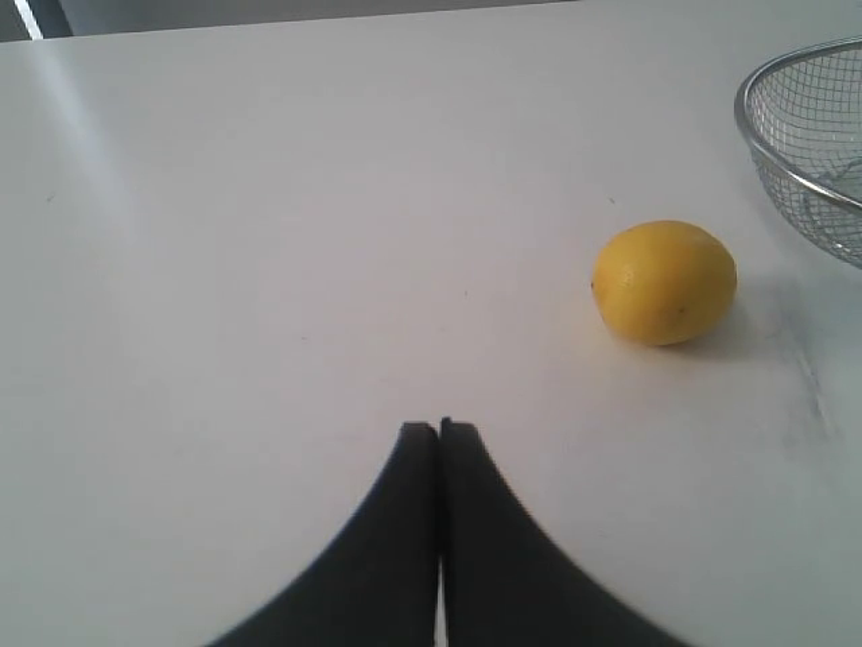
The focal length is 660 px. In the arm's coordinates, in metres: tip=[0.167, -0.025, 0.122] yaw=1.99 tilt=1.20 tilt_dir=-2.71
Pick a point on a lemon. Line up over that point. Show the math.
Lemon: at (666, 281)
Spot straight below the gripper: below the picture
Error right in the picture ≈ 0.094 m
Error up in the picture ≈ 0.140 m
Picture right, in the arm's axes = (cos(yaw), sin(yaw)) = (cos(1.99), sin(1.99)) = (-0.407, 0.913)
Picture up, in the arm's axes = (-sin(yaw), cos(yaw)) = (-0.913, -0.407)
Move = error right × picture right + error up × picture up = 0.094 × (-0.407, 0.913) + 0.140 × (-0.913, -0.407) = (-0.166, 0.029) m
New position = tip + move = (0.167, -0.025) + (-0.166, 0.029) = (0.001, 0.004) m
Distance to move = √((-0.166)² + 0.029²) = 0.169 m
Lined up already (within 0.02 m)? 0.169 ≥ 0.02, so no
